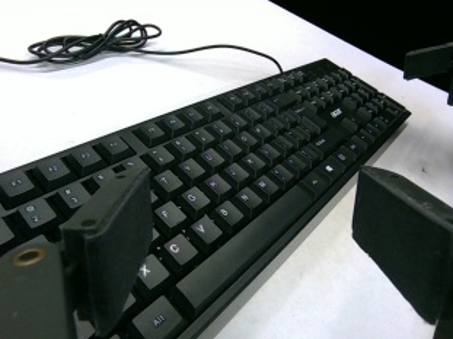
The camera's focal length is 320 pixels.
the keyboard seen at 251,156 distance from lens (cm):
23
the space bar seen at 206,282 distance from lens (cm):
15
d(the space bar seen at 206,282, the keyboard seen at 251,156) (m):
0.10
